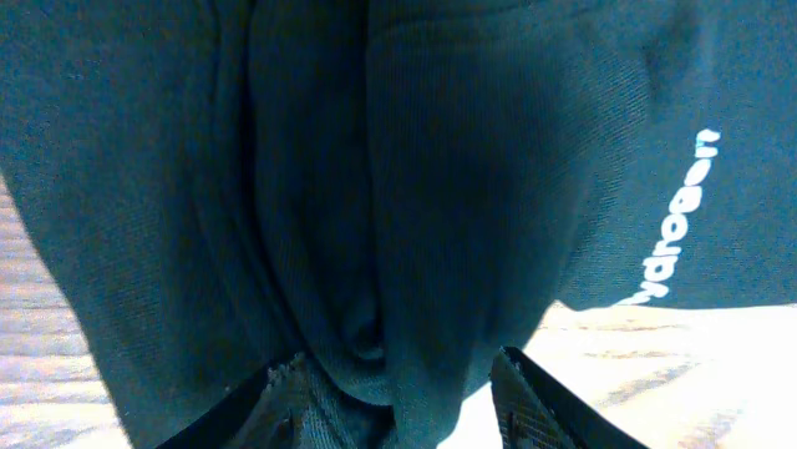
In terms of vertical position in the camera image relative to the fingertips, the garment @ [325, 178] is further up.
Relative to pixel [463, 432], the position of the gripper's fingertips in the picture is higher.
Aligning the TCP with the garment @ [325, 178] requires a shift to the left.
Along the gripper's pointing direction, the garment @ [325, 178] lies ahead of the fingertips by 0.030 metres.
